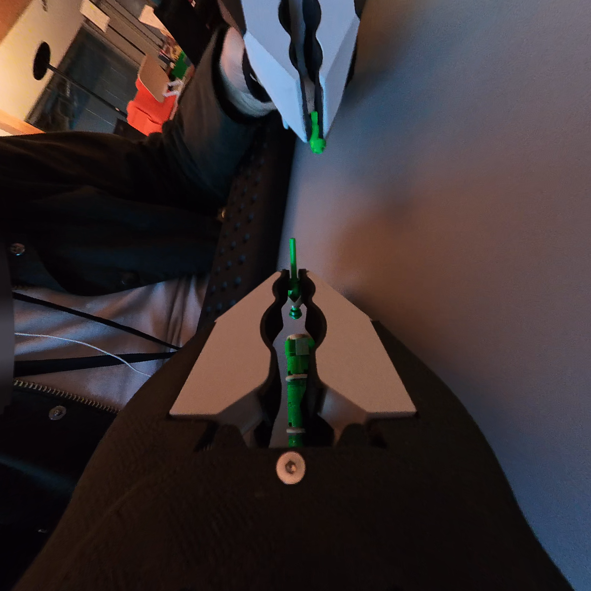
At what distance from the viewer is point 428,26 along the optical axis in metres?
0.164

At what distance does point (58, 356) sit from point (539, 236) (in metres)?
0.378

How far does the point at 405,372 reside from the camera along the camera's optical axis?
0.075 meters

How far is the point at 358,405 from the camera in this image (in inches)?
2.57

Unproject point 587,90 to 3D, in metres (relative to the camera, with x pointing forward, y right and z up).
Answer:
(0.093, 0.110, 0.077)

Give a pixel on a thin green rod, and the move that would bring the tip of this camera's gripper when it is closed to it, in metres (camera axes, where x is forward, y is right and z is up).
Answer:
(292, 252), offset (-0.019, 0.000, 0.010)

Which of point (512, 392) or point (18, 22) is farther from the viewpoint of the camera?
point (18, 22)

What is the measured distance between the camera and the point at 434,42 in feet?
0.512

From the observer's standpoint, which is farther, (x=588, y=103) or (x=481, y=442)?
(x=588, y=103)

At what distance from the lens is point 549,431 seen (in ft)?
0.249

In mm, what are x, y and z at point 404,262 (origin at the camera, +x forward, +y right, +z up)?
(128, 56, 17)

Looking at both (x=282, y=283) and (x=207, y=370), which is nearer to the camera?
(x=207, y=370)

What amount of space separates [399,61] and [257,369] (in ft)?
0.752

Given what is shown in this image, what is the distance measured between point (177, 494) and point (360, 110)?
0.800 ft

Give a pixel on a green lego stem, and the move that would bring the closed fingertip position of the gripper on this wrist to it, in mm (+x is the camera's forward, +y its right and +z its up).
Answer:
(295, 367), offset (-35, 2, -48)

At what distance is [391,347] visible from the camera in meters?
0.084

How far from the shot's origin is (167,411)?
6.5 centimetres

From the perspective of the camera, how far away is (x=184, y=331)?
31.8 cm

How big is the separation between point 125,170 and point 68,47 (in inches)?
257.39
